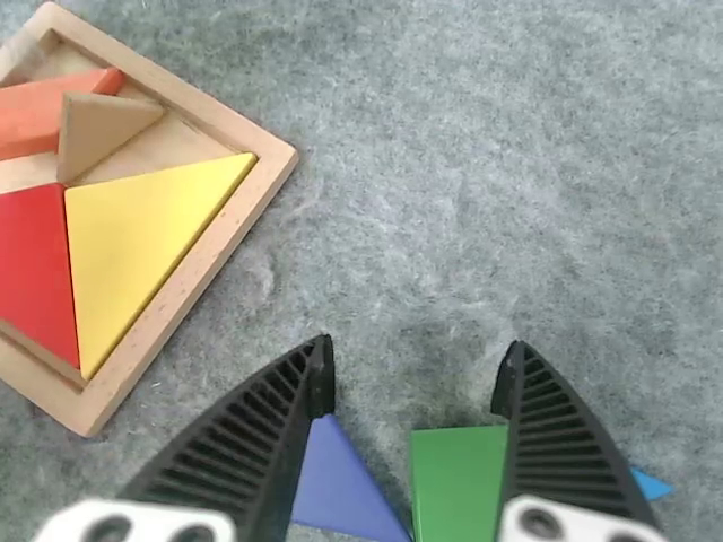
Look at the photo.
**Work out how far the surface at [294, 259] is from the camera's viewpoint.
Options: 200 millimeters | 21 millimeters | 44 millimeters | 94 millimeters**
200 millimeters

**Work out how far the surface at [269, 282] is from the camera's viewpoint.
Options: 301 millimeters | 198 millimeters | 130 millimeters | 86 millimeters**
198 millimeters

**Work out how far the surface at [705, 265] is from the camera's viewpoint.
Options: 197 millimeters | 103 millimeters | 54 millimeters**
197 millimeters

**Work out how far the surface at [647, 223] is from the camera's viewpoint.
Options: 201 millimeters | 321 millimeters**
201 millimeters

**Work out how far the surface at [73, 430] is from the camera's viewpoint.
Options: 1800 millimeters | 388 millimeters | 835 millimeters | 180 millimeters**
180 millimeters

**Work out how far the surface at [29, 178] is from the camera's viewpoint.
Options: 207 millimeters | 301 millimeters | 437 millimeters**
207 millimeters

